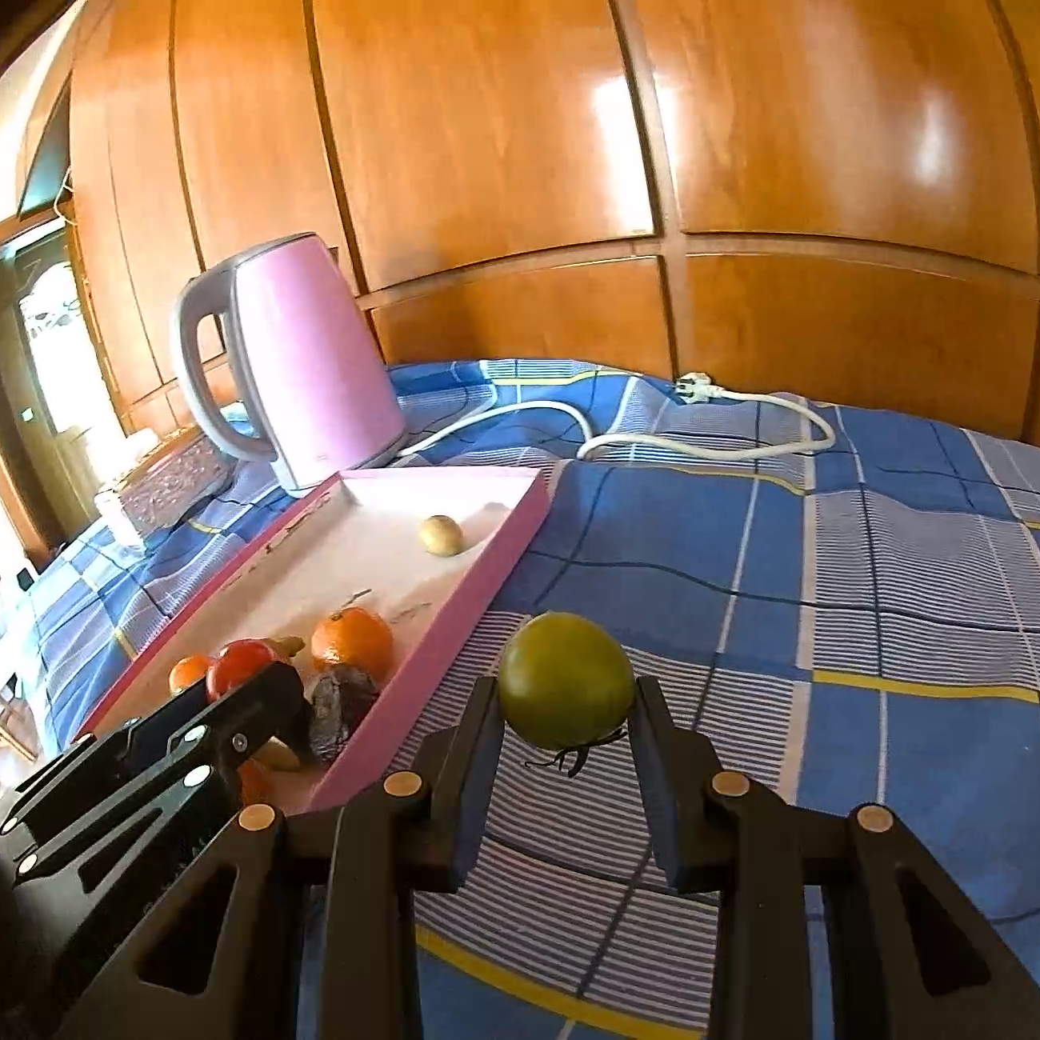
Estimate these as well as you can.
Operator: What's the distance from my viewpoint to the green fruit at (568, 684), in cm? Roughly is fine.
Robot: The camera is 10 centimeters from the green fruit at (568, 684).
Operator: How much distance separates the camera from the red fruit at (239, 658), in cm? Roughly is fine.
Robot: The red fruit at (239, 658) sits about 13 centimeters away.
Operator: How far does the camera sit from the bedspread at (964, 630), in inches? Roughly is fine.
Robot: 7 inches, roughly.
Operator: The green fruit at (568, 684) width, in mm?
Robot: Somewhere near 32 millimeters.
